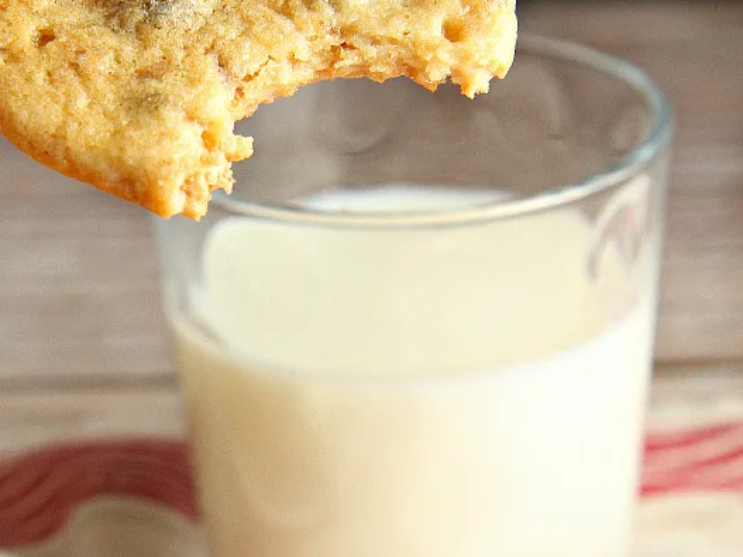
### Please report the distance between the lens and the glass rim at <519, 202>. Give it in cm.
37.7

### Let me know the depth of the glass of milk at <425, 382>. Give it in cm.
39.0

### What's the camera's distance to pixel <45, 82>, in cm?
32.9

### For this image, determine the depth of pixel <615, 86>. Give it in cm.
41.7

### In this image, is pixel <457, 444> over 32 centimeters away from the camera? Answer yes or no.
Yes.

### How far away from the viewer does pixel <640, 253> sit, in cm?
40.8

